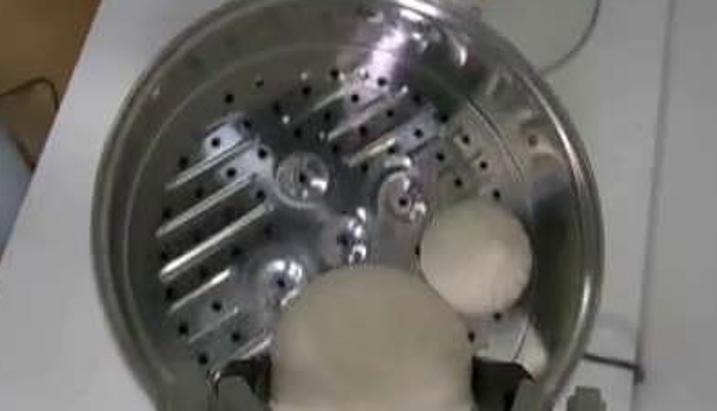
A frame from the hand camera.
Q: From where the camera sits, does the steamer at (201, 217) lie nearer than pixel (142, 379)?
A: No
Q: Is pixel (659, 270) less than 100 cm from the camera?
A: Yes
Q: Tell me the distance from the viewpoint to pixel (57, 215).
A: 51.0 cm
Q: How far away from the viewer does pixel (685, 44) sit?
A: 66.4 cm
